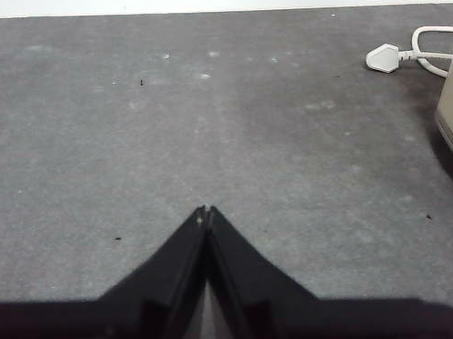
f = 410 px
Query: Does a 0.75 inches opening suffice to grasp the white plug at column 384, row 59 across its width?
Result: No.
